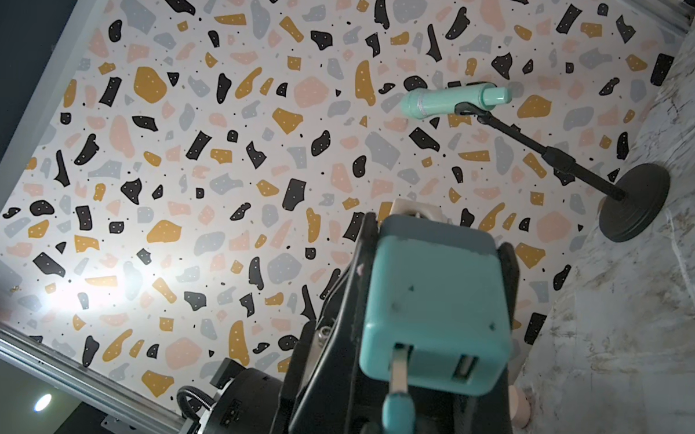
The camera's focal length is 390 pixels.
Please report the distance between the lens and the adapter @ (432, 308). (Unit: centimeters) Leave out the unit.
10.2

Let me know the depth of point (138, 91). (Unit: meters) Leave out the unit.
0.766

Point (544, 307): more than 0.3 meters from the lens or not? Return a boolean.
true

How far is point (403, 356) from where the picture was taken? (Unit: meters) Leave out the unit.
0.101

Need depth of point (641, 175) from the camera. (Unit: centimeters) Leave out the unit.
50.0

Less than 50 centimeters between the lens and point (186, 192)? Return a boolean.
false

